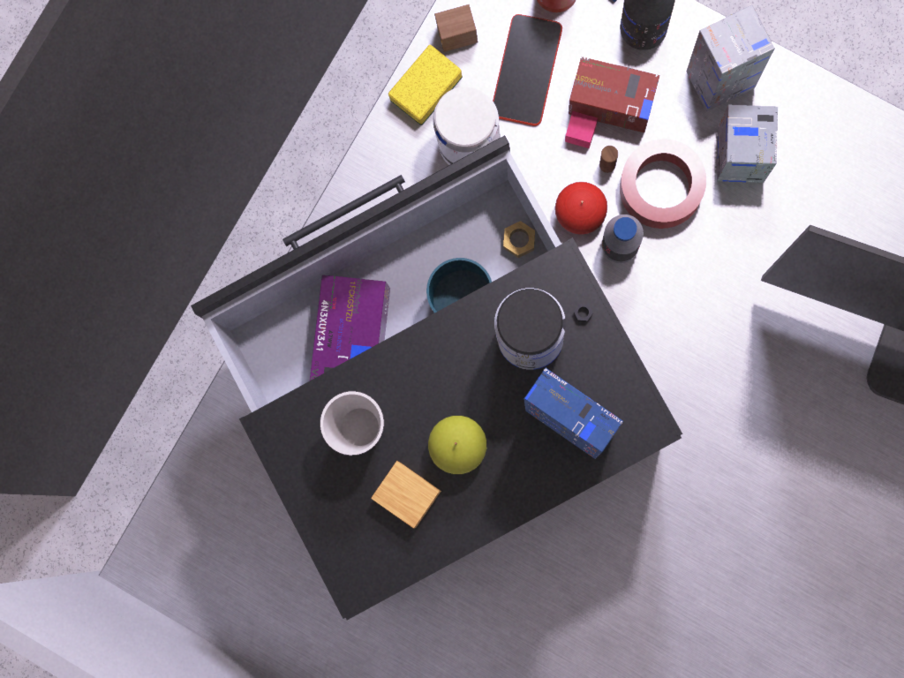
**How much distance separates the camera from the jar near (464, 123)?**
2.00 m.

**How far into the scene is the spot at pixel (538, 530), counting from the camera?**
2.08 m.

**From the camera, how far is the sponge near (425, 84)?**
2.12 m.

